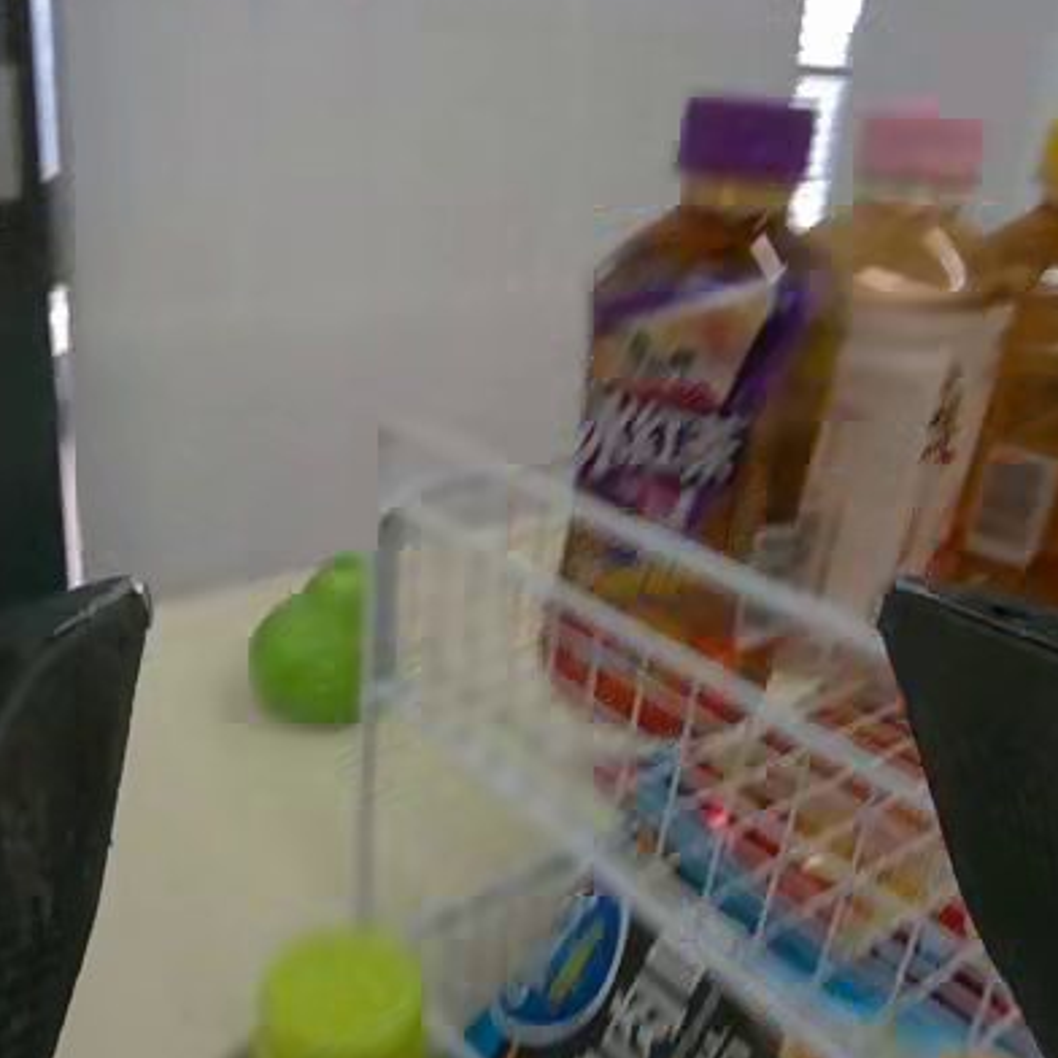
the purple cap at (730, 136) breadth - 16 millimeters
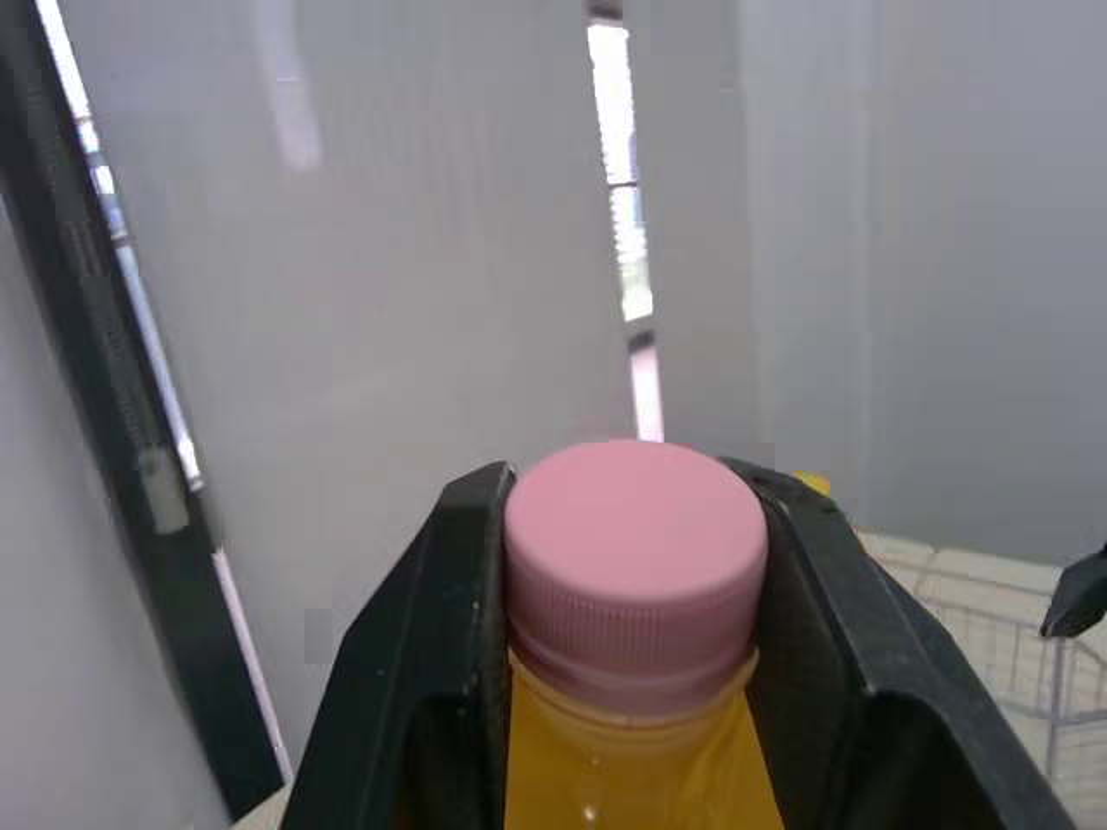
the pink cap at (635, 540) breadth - 27 millimeters
